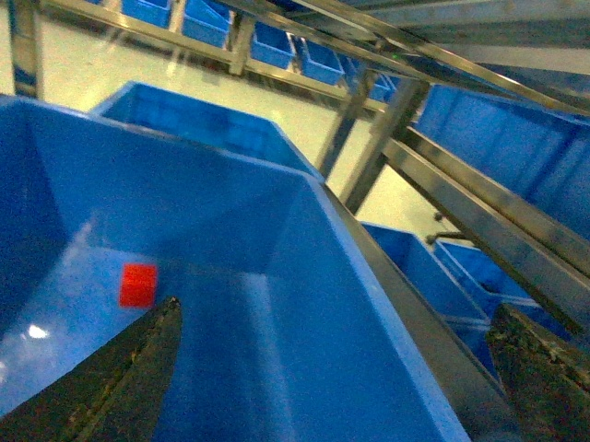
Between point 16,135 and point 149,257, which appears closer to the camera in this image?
point 16,135

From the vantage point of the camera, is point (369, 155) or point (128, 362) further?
point (369, 155)

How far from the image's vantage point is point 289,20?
0.592 metres

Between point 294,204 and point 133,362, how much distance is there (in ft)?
1.408

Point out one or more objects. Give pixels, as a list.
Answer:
- crate wall (305, 305)

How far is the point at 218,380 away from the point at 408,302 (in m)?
0.329

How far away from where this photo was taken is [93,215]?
0.462 meters

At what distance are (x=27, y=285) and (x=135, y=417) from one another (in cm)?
40.9

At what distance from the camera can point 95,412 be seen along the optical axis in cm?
6.2

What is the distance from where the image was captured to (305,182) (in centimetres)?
47.7

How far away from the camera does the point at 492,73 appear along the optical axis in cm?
40.5

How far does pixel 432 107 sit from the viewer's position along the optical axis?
936mm

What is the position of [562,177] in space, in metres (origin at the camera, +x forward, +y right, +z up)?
(0.589, 0.419, 0.083)

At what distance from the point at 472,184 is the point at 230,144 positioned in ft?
1.754

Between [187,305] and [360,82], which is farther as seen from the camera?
[360,82]

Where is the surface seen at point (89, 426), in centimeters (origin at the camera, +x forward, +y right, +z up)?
(6.0, -3.5, -3.2)

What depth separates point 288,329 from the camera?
0.417 metres

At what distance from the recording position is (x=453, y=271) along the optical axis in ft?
4.279
